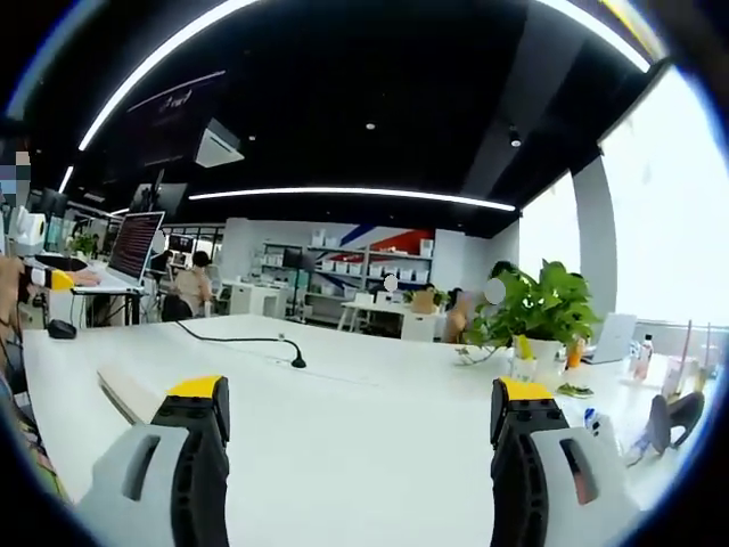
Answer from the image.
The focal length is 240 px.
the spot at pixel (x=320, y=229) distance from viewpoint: 5.4 metres
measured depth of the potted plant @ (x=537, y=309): 0.5 metres
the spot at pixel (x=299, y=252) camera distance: 4.0 metres
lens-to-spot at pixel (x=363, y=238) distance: 5.3 metres
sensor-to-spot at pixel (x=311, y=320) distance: 4.7 metres
